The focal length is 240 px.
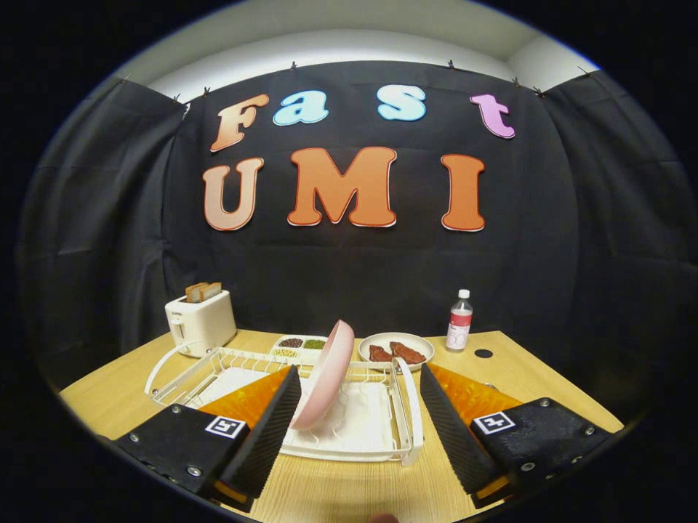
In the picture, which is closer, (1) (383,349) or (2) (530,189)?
(1) (383,349)

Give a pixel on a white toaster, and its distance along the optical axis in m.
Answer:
[200, 319], 0.485 m

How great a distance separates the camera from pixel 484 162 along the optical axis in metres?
0.687

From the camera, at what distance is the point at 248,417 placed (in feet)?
0.256

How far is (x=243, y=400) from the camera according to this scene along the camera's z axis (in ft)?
0.302

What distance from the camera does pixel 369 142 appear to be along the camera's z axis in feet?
2.389

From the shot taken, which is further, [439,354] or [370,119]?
[370,119]

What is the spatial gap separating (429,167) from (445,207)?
16.7cm

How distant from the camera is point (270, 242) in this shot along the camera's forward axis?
80.3 cm

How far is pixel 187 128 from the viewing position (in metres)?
0.791

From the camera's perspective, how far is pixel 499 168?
68.0 centimetres

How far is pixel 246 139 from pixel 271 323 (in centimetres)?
83.8

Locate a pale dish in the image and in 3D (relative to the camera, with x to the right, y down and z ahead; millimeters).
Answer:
(396, 339), at (140, 264, 658)

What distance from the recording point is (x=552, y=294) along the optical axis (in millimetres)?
669

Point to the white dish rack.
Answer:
(387, 443)

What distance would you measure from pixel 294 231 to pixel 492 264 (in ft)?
2.291

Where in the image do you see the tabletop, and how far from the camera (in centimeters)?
[532,378], 35.8 centimeters

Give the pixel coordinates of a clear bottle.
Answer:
(459, 321)

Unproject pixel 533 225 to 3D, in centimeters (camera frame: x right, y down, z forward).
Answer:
(67.8, -16.3, 67.9)

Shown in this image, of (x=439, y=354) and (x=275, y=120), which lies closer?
(x=439, y=354)

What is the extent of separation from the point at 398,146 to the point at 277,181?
44.4 centimetres

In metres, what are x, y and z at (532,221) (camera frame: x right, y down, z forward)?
(0.676, -0.182, 0.678)
